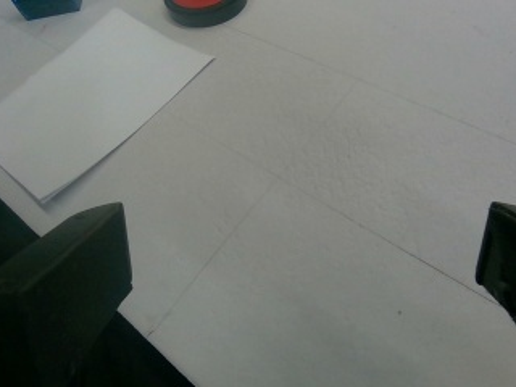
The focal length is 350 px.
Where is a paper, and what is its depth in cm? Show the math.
Position in the image: (86, 100)
Endpoints: (5, 170), (161, 37)
Size in pixels = √((161 - 5)² + (170 - 37)²) = 205 px
Physical size ≈ 14.7 cm
Depth = focal length · physical size / size in pixels = 350 · 14.7 / 205 = 25.1 cm
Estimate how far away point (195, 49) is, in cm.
26.7
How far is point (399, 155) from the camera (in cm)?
20.4
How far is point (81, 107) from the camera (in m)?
0.247
